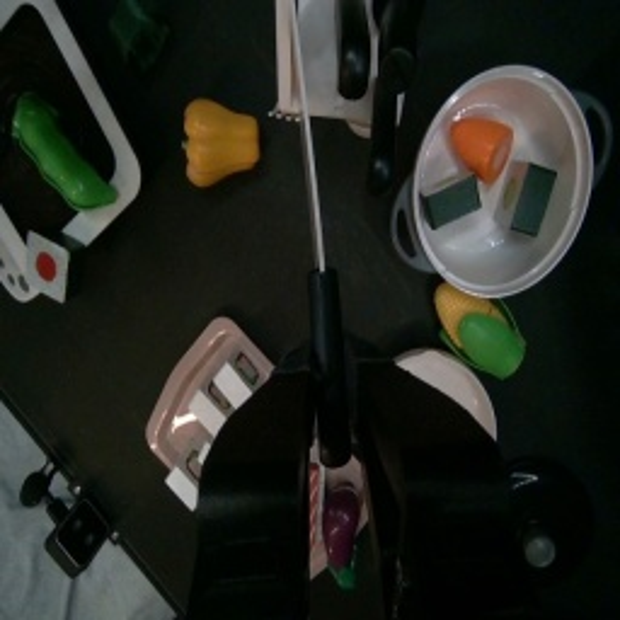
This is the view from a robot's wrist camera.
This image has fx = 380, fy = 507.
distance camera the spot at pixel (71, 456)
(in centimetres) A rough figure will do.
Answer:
43 centimetres
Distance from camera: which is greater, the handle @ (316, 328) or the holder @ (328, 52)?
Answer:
the holder
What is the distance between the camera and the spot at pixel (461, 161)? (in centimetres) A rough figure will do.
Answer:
30 centimetres
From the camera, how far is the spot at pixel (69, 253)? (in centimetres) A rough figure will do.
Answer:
31 centimetres
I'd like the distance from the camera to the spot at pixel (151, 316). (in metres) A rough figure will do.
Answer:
0.37 metres
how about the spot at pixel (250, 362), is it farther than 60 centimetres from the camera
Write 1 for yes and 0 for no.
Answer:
0
